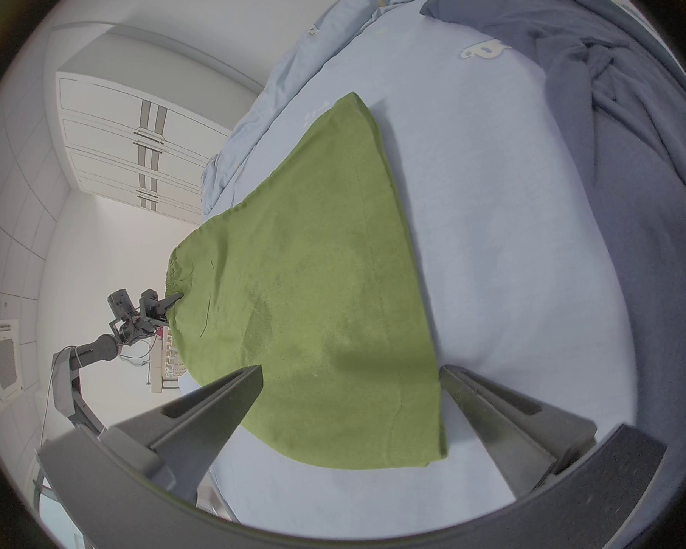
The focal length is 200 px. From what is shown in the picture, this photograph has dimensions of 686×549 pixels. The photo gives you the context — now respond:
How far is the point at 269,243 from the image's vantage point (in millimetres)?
162

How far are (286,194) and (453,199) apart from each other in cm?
13.5

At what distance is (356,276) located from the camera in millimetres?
105

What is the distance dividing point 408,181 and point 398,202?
0.016m

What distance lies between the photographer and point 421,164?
102 mm

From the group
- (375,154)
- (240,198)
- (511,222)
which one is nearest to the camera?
(511,222)

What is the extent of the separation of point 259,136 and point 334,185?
0.506 m

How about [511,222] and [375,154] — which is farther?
[375,154]

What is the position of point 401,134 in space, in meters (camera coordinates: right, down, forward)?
(0.041, -0.099, 0.117)

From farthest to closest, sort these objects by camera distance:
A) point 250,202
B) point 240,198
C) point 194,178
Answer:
point 194,178, point 240,198, point 250,202

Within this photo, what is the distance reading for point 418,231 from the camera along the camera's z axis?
96 millimetres

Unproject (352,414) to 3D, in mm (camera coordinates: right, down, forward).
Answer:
(5, 79, 96)

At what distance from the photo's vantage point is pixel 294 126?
0.894 ft

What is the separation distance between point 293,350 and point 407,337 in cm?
7.7

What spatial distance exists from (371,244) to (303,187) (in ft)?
0.290

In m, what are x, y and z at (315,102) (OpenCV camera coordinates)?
(-0.044, -0.269, 0.246)

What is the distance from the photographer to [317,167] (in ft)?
0.493

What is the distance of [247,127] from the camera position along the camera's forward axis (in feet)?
1.574

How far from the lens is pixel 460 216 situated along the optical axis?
0.269 feet

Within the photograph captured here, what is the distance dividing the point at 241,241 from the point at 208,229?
0.116 meters

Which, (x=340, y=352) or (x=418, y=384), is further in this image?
(x=340, y=352)

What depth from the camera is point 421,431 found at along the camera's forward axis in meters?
0.072

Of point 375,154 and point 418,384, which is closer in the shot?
point 418,384
